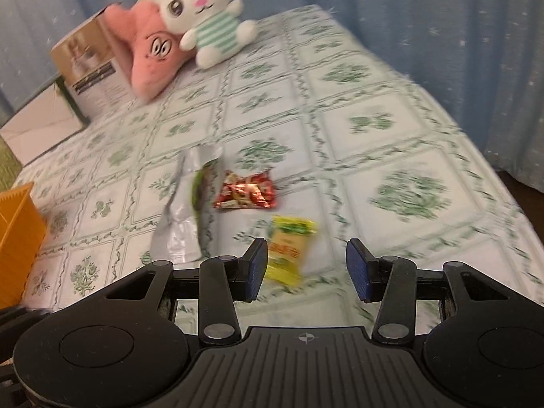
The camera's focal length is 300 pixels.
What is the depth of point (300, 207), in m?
0.214
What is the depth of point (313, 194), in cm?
22.1
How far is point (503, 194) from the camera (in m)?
0.172
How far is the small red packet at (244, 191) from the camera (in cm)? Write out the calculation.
Real size ~ 2.4 cm
Endpoints: (244, 177), (245, 207)
Size in pixels = sqrt((245 - 244)**2 + (207 - 177)**2) = 30 px
Depth = focal length * real size / size in pixels = 300 * 2.4 / 30 = 24.0 cm
